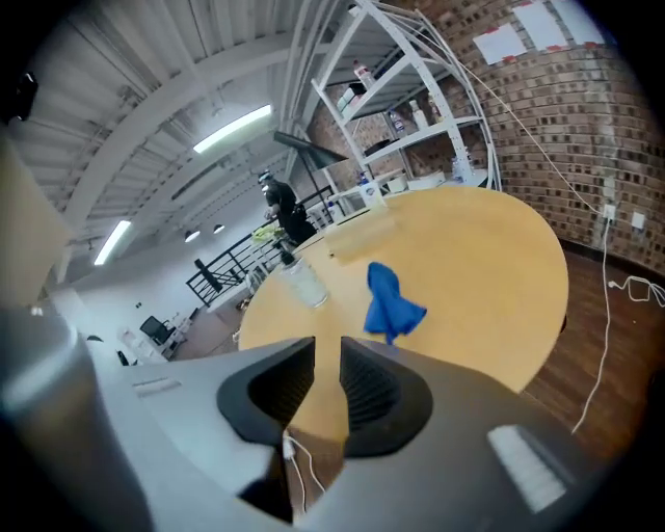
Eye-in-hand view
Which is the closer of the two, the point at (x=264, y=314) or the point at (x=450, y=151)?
the point at (x=264, y=314)
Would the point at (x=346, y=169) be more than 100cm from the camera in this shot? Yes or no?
yes
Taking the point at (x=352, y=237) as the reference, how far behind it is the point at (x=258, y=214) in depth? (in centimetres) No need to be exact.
approximately 425cm
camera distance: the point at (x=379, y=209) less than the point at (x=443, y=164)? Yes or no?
yes
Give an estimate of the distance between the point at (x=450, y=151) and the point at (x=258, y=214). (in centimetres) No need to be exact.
approximately 507cm
